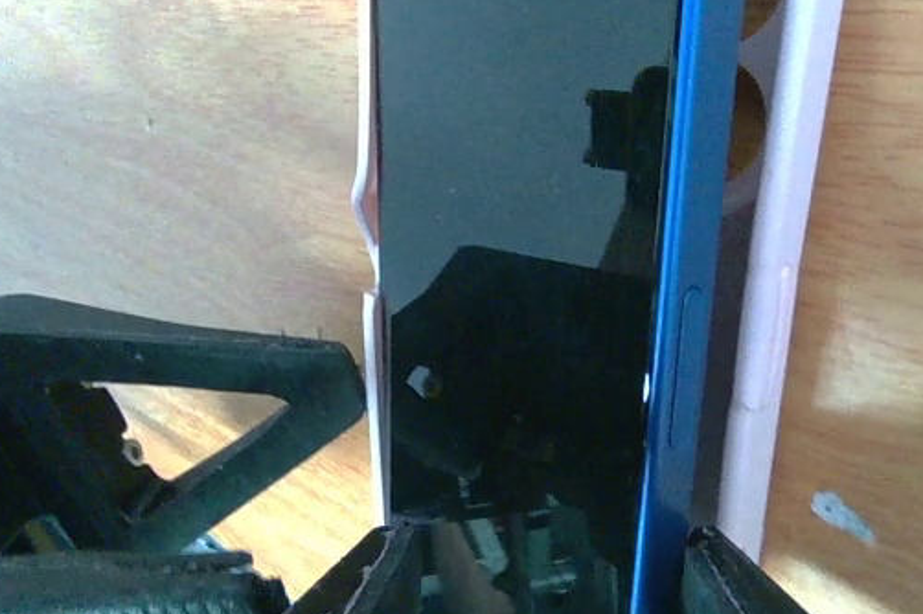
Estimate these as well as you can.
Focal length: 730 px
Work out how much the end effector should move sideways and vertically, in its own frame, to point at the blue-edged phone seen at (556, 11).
Right by 0.1 cm and up by 6.6 cm.
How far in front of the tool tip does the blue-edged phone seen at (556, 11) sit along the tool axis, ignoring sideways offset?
About 2.4 cm.
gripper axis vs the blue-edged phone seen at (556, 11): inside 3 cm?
no
